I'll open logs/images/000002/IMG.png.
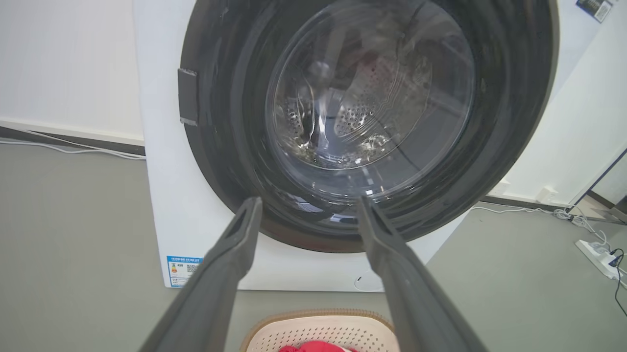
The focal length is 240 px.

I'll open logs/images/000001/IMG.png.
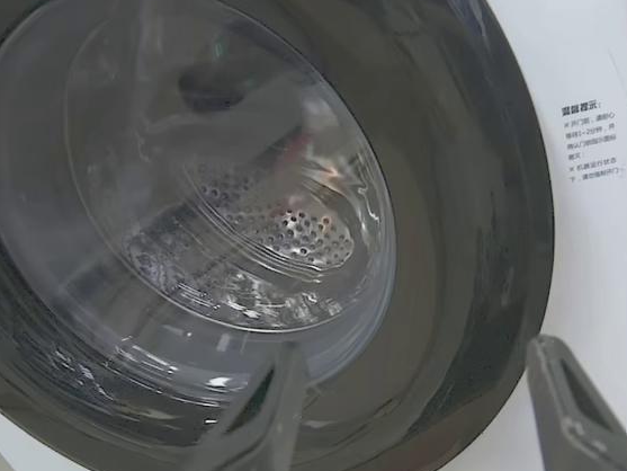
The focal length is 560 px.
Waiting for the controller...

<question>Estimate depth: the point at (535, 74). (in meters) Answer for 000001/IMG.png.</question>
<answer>Around 0.282 m.</answer>
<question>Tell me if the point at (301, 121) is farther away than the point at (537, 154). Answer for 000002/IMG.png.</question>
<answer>Nope.</answer>
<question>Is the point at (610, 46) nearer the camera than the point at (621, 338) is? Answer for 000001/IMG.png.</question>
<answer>Yep.</answer>
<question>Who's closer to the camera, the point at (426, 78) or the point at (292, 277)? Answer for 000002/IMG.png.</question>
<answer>The point at (426, 78).</answer>
